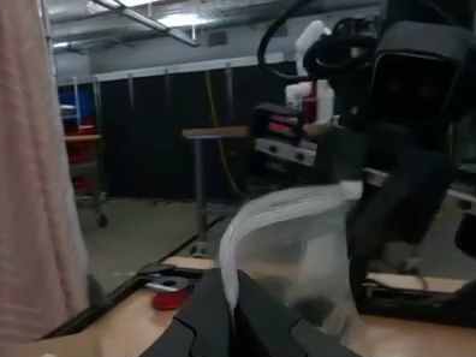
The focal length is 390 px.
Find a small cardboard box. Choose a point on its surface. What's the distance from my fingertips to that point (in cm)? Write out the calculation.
Where the fingertips would meet: pixel (230, 287), depth ≈ 11.0 cm
Small cardboard box: pixel (73, 350), depth ≈ 43.1 cm
Forward = object depth - fingertip depth = 43.1 - 11.0 = 32.1 cm
Right of the fingertips ≈ -14.4 cm
Down from the fingertips ≈ 12.6 cm
Straight-line distance = √(forward² + right² + down²) = √(32.1² + (-14.4)² + 12.6²) = 37.4 cm
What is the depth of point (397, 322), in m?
0.549
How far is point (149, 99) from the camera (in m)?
5.004
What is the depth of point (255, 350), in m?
0.073
